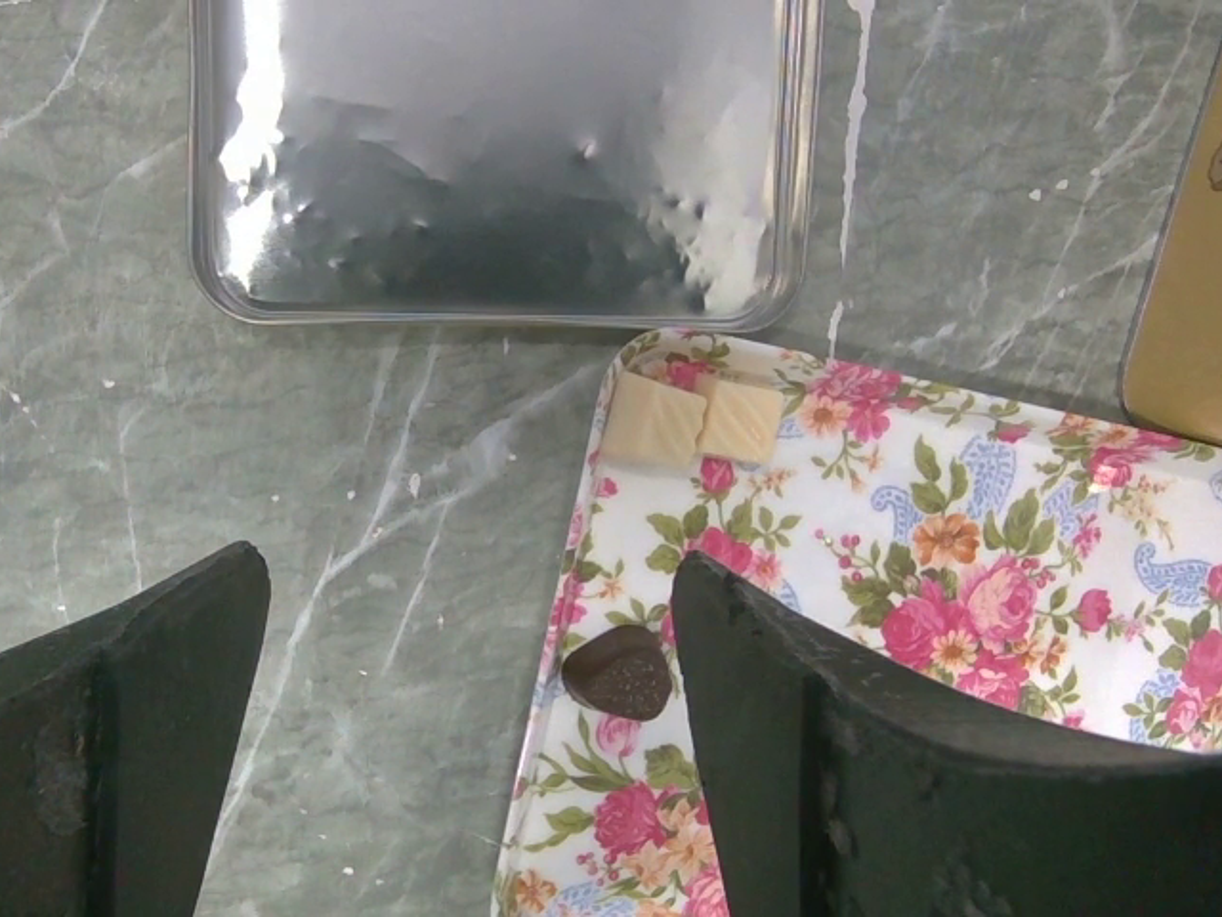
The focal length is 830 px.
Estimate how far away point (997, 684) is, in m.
0.294
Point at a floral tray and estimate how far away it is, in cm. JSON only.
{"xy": [1060, 554], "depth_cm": 29.2}
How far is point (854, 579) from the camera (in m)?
0.282
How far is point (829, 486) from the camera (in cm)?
27.7
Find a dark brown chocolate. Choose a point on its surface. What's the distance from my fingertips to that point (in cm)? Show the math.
Where the fingertips would meet: pixel (465, 560), depth ≈ 14.9 cm
Dark brown chocolate: pixel (617, 673), depth ≈ 25.8 cm
Ahead = object depth - fingertip depth = 25.8 - 14.9 = 10.9 cm
Right of the fingertips ≈ 4.3 cm
Down from the fingertips ≈ 4.8 cm
Distance = √(ahead² + right² + down²) = √(10.9² + 4.3² + 4.8²) = 12.7 cm
